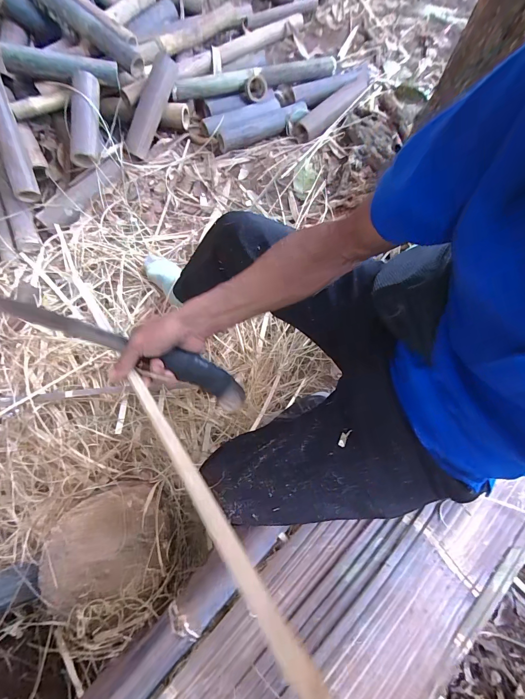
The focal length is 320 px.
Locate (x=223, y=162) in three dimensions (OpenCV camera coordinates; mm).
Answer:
(-142, -678, 1163)

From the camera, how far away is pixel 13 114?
1.014m

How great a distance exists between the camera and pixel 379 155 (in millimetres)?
1129

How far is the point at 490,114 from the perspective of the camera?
0.226m

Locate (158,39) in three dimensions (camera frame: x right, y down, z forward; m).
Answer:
(-0.364, -1.088, 1.126)

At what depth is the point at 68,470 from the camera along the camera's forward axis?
75.4 centimetres

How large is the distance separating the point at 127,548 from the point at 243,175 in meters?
1.175

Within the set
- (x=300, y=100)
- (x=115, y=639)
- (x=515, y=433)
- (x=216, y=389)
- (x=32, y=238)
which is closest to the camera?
(x=515, y=433)

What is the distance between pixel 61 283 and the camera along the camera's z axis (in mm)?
1022

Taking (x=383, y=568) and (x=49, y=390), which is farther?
(x=49, y=390)

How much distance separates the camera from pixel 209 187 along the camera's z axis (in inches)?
45.42

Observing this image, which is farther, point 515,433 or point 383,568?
point 383,568

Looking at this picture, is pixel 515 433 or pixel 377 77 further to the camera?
pixel 377 77

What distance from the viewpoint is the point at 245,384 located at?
933 mm

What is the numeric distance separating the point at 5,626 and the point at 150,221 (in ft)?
3.764

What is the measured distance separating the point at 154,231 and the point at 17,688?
1228mm

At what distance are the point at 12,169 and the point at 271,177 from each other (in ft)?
2.698

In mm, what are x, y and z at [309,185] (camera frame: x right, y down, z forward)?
(167, -587, 1146)

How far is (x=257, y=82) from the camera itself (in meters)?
1.231

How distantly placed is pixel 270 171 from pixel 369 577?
122.6cm

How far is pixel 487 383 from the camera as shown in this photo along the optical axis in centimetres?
31.5

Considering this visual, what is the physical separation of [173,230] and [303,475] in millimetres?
931

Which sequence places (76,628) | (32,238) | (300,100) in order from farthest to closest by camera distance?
(300,100)
(32,238)
(76,628)
